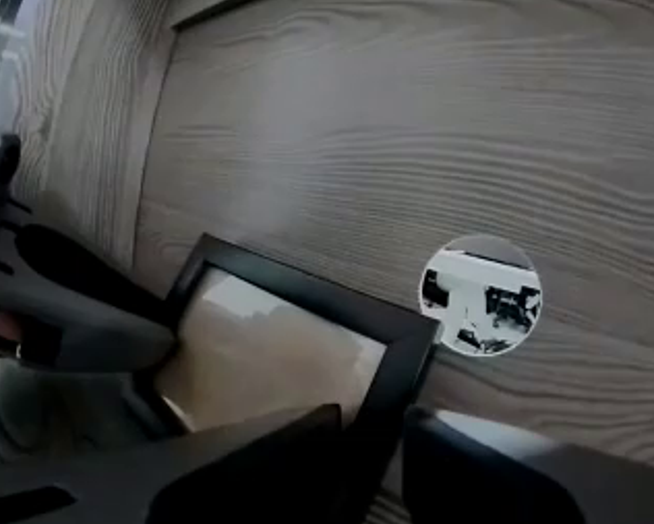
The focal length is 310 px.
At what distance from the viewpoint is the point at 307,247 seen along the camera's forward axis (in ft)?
0.551

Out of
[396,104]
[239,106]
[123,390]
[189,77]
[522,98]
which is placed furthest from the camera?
[189,77]

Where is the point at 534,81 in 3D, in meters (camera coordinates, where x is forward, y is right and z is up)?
(0.099, 0.083, 0.074)

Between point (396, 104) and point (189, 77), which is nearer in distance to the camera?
point (396, 104)

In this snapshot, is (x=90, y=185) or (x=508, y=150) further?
(x=90, y=185)

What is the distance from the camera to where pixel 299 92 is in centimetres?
17.0

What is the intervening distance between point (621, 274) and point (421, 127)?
103 millimetres

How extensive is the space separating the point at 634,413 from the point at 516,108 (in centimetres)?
13.1

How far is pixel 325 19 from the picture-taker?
158 mm

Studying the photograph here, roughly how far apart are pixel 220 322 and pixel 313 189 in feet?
0.272

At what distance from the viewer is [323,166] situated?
0.527 feet

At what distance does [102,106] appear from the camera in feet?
0.763

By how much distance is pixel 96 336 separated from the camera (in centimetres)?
12.0

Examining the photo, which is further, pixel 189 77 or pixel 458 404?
pixel 189 77

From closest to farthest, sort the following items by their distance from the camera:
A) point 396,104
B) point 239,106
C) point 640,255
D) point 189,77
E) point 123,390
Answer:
point 640,255 < point 396,104 < point 123,390 < point 239,106 < point 189,77

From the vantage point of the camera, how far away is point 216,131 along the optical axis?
21.6 centimetres

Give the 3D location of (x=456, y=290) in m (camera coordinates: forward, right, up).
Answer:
(0.123, 0.054, -0.012)

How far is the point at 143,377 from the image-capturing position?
0.585ft

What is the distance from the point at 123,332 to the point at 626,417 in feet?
0.700

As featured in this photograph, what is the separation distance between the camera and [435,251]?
127 mm

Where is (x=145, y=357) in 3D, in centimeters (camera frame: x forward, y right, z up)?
(14.5, -9.1, -4.7)

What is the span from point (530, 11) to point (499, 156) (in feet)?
0.230

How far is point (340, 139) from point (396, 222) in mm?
54
